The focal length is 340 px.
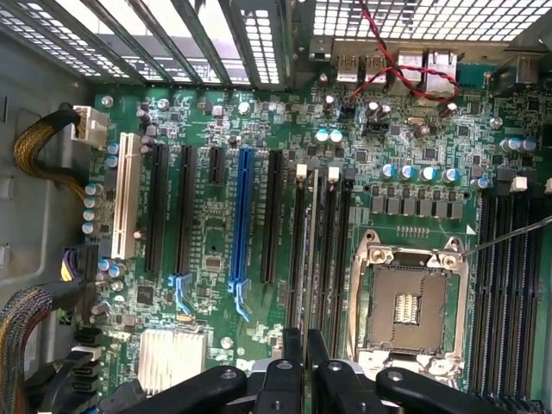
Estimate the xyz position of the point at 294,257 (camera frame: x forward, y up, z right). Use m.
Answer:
(0.235, -0.032, 0.013)

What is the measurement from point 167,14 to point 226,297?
17.4 centimetres

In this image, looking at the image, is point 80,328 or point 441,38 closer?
point 441,38

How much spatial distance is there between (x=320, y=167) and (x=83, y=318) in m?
0.195

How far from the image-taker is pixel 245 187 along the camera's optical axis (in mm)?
229

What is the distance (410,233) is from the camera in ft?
0.758

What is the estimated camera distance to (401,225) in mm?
232

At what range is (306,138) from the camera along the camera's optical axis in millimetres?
236

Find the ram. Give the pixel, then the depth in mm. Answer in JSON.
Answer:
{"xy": [304, 260], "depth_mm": 234}

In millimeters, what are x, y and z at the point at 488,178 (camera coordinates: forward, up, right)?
(228, 22, 144)

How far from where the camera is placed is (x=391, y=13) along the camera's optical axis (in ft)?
0.562

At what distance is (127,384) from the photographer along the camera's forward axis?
0.656ft

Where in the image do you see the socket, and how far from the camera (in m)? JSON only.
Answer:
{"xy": [413, 297], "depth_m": 0.229}

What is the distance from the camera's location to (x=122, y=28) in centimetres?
16.8

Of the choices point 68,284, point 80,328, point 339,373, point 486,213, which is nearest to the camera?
point 339,373

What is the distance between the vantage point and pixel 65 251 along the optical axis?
0.223m

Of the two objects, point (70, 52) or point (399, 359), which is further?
point (399, 359)

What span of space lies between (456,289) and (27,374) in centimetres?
28.8

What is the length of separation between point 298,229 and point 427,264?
0.295ft
